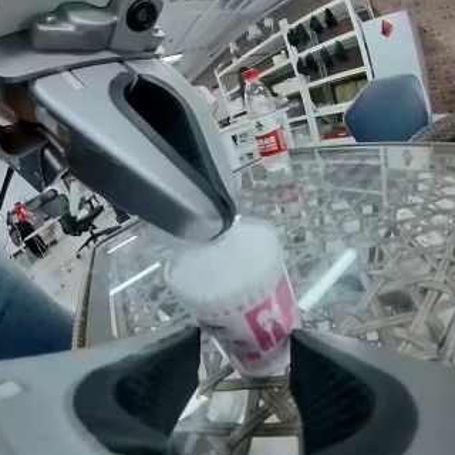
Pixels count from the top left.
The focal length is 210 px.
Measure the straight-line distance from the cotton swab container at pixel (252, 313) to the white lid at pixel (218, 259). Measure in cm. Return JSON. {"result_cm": 2.8}
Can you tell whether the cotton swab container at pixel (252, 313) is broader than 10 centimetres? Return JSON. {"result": false}
